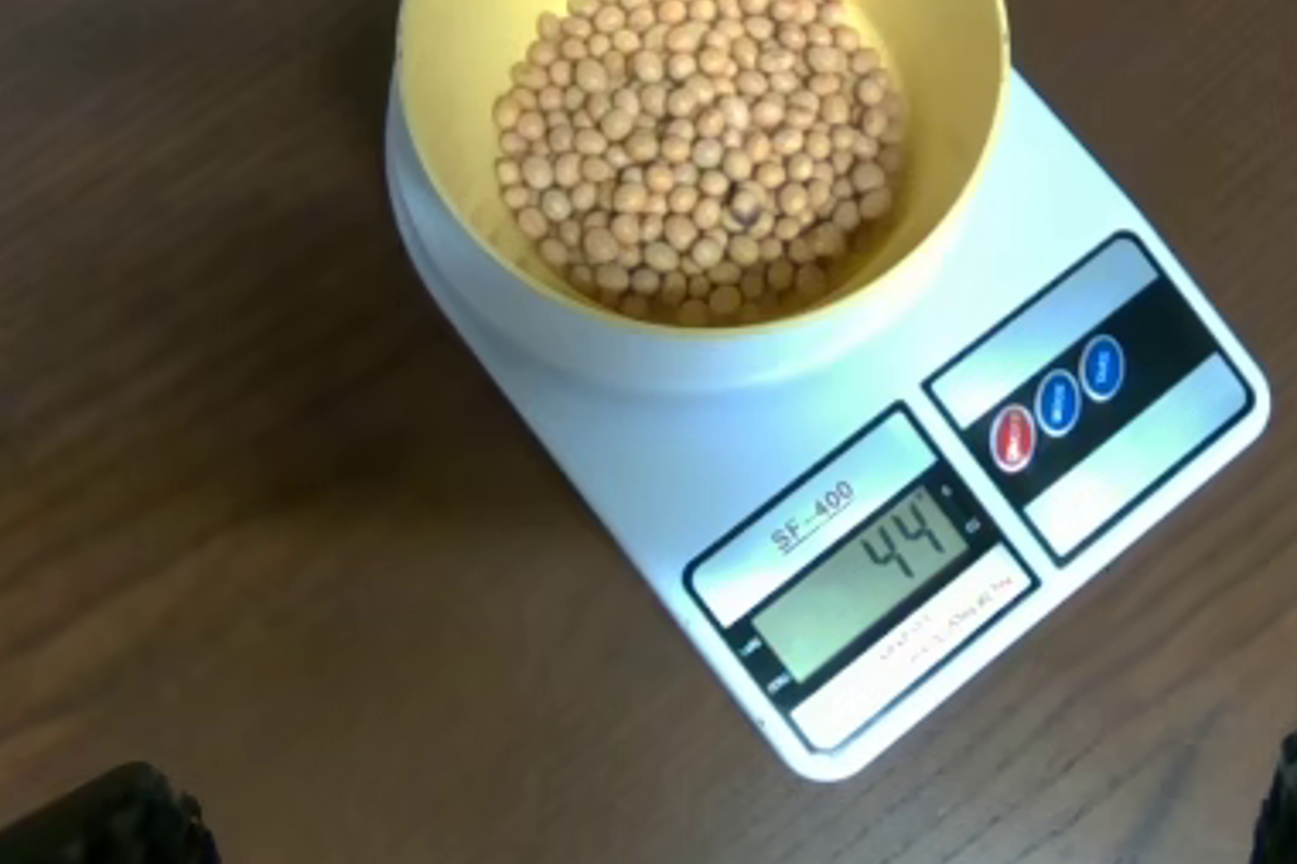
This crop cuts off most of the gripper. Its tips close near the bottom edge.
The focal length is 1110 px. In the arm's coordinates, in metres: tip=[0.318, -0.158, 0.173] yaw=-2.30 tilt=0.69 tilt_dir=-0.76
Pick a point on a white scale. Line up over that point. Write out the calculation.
White scale: pixel (865, 510)
Where the gripper would land: (706, 744)
Error right in the image ~ 0.037 m
Error up in the image ~ 0.055 m
Image right, in the arm's axes = (cos(yaw), sin(yaw)) = (cos(-2.30), sin(-2.30)) = (-0.666, -0.746)
Image up, in the arm's axes = (-sin(yaw), cos(yaw)) = (0.746, -0.666)
Move = error right * image right + error up * image up = 0.037 * (-0.666, -0.746) + 0.055 * (0.746, -0.666) = (0.016, -0.064) m
New position = tip + move = (0.318, -0.158) + (0.016, -0.064) = (0.334, -0.222) m
Length of the move = sqrt(0.016**2 + (-0.064)**2) = 0.066 m
Lined up before moving (within 0.02 m)? 0.066 >= 0.02, so no
